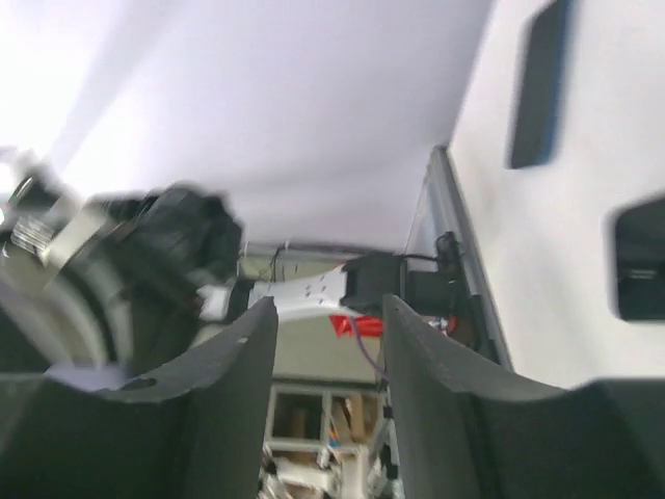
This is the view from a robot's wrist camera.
How far does the camera sit from the spot at x=161, y=282, in centimeters? Reply in plain English.
Depth: 30.0 cm.
Report the depth value at the spot at x=18, y=219. [centimeters] Reply in plain English.
It's roughly 26.9 cm from the lens.
Compared with the spot at x=626, y=359, is the spot at x=410, y=355 closer to the camera?
Yes
How much distance separates the camera from the spot at x=91, y=133, in centimeters? Reply in plain English.
About 73.4 cm.
